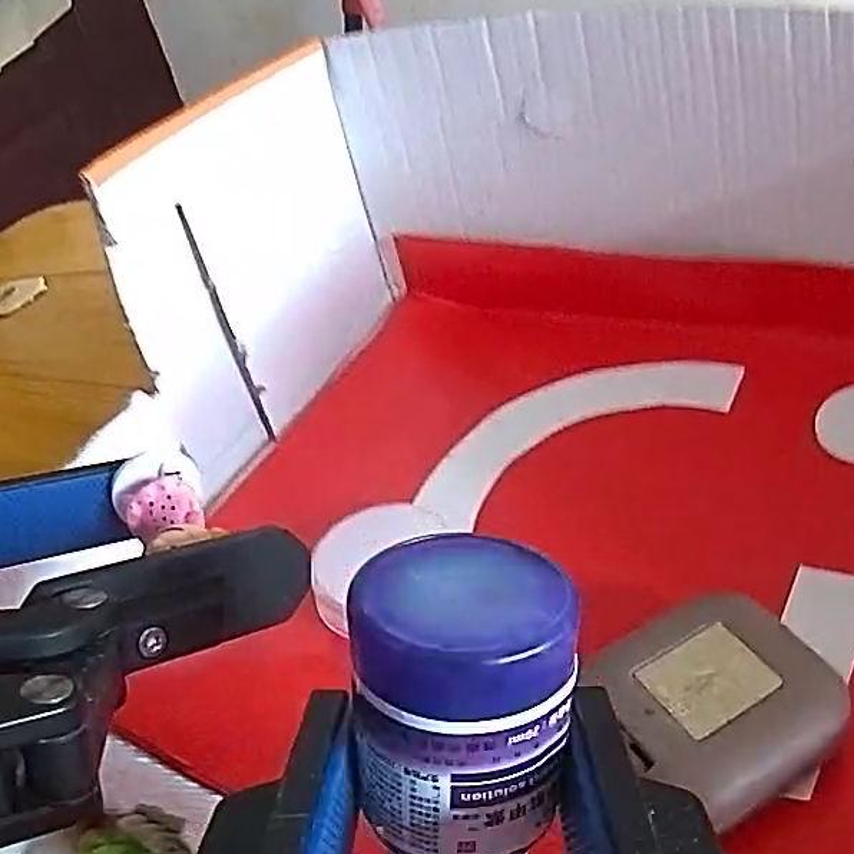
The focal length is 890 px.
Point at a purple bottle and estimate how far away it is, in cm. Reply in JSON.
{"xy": [462, 626], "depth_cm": 9.6}
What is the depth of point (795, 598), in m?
0.201
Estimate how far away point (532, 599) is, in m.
0.100
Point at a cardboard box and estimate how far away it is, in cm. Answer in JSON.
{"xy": [605, 290], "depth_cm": 29.2}
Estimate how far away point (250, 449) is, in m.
0.295
